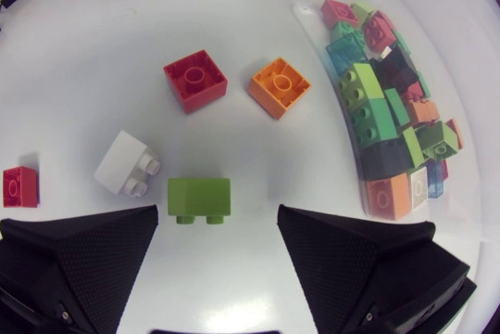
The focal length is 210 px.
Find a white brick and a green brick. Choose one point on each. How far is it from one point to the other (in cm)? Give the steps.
White brick: at (125, 162), depth ≈ 10.5 cm
Green brick: at (199, 197), depth ≈ 10.2 cm
Offset across the image ≈ 4.4 cm
Depth offset = 10.5 - 10.2 = 0.3 cm
Straight-line distance = sqrt(offset across the image^2 + depth offset^2) = sqrt(4.4^2 + 0.3^2) = 4.4 cm
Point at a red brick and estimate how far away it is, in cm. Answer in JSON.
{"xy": [194, 79], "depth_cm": 13.8}
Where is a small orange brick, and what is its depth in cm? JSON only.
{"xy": [278, 87], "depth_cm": 13.1}
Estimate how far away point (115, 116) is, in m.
0.143
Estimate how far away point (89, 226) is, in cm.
5.7
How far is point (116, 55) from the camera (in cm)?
15.5
